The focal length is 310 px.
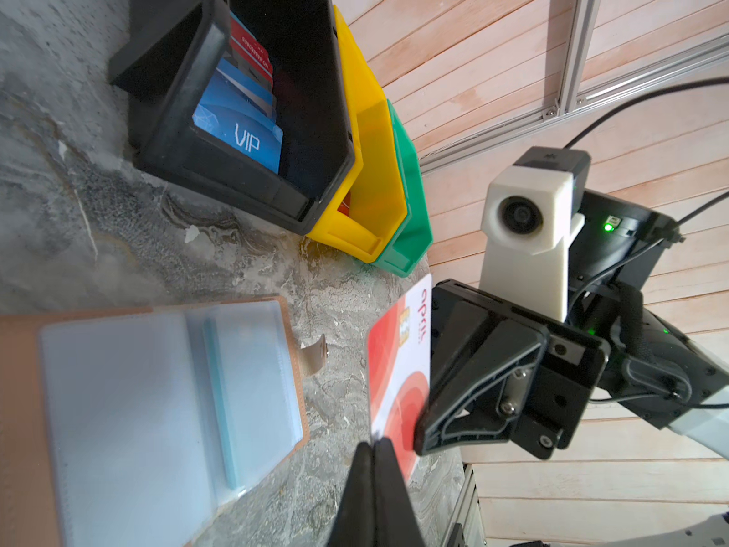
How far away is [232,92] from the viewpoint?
0.682ft

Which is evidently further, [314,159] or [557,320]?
[314,159]

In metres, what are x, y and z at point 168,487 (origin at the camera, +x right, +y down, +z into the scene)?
(-0.086, 0.088, 0.134)

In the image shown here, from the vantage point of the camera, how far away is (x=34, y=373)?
10.4 cm

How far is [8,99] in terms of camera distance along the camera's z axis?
0.127 metres

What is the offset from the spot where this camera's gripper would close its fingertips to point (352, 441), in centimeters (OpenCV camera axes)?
(-1.2, 9.7, 19.6)

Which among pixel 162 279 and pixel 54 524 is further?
pixel 162 279

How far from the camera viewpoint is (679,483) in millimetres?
561

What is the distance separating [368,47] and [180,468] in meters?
0.607

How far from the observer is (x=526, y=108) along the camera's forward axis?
0.741 m

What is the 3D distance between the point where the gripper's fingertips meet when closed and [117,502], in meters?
0.102

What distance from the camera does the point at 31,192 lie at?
0.414ft

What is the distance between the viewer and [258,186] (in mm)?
191

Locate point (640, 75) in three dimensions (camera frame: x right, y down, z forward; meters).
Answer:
(0.591, -0.394, 0.652)

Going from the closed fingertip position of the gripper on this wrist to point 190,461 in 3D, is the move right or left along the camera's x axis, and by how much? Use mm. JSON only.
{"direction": "left", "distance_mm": 84}

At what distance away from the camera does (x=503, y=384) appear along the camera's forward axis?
0.527 ft

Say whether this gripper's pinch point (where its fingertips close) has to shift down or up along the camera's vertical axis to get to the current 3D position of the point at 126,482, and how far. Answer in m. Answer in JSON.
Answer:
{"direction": "down", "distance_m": 0.023}

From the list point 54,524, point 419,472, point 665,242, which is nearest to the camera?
point 54,524

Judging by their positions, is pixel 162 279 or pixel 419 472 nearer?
pixel 162 279

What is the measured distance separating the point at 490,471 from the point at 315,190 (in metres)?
0.760

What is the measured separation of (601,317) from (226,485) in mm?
267

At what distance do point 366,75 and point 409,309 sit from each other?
301 mm

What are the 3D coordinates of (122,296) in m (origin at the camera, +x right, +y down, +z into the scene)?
(-0.114, 0.010, 0.147)

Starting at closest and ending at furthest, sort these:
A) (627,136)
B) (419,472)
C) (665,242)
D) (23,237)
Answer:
(23,237)
(665,242)
(419,472)
(627,136)

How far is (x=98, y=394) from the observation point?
0.119 m

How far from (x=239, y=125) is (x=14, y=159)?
0.114m

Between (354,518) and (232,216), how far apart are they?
0.197 metres
